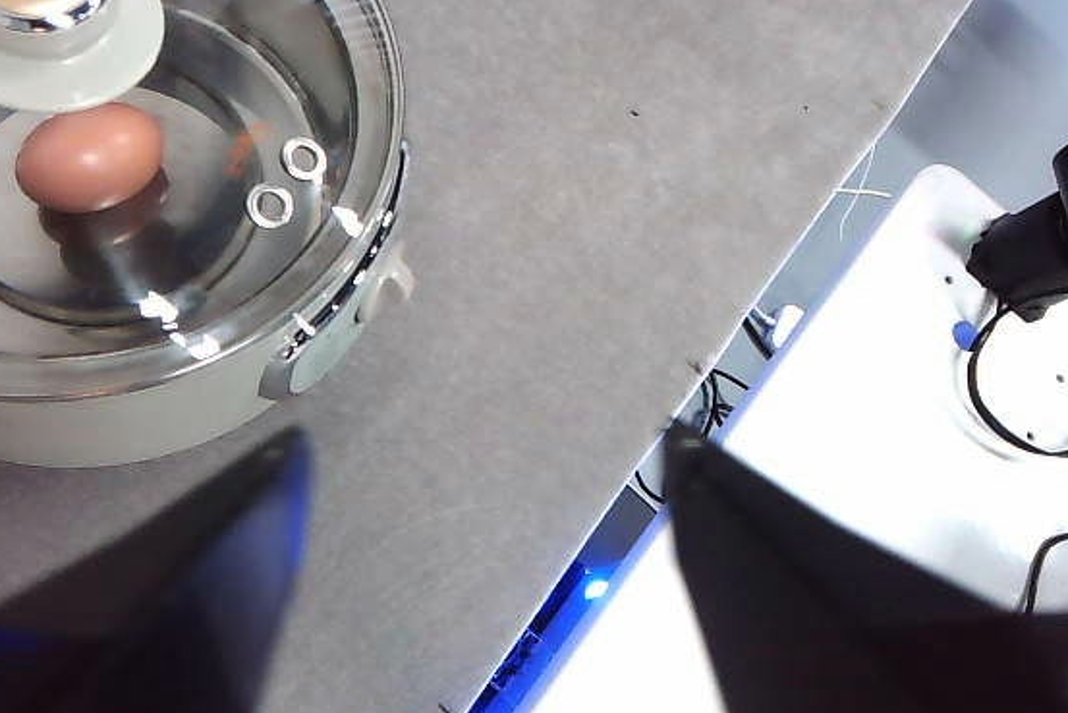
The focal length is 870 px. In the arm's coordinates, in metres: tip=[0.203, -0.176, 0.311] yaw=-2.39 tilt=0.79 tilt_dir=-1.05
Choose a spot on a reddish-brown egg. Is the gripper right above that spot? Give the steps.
Reddish-brown egg: pixel (89, 157)
Spot straight below the gripper: (339, 587)
Gap right in the picture: about -0.115 m
Gap up in the picture: about 0.154 m
Picture right, in the arm's axes = (cos(yaw), sin(yaw)) = (cos(-2.39), sin(-2.39)) = (-0.731, -0.683)
Picture up, in the arm's axes = (-sin(yaw), cos(yaw)) = (0.683, -0.731)
Move = gap right * picture right + gap up * picture up = -0.115 * (-0.731, -0.683) + 0.154 * (0.683, -0.731) = (0.189, -0.034) m
Target = tip + move = (0.203, -0.176) + (0.189, -0.034) = (0.392, -0.210) m
Distance to move = sqrt(0.189^2 + (-0.034)^2) = 0.192 m
Lined up (within 0.02 m)? 0.192 >= 0.02, so no
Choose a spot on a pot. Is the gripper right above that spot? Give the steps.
Pot: pixel (143, 391)
Spot straight below the gripper: (339, 587)
Gap right in the picture: about -0.075 m
Gap up in the picture: about 0.051 m
Picture right, in the arm's axes = (cos(yaw), sin(yaw)) = (cos(-2.39), sin(-2.39)) = (-0.731, -0.683)
Picture up, in the arm's axes = (-sin(yaw), cos(yaw)) = (0.683, -0.731)
Move = gap right * picture right + gap up * picture up = -0.075 * (-0.731, -0.683) + 0.051 * (0.683, -0.731) = (0.090, 0.014) m
Target = tip + move = (0.203, -0.176) + (0.090, 0.014) = (0.293, -0.162) m
Distance to move = sqrt(0.090^2 + 0.014^2) = 0.091 m
Lined up (within 0.02 m)? 0.091 >= 0.02, so no
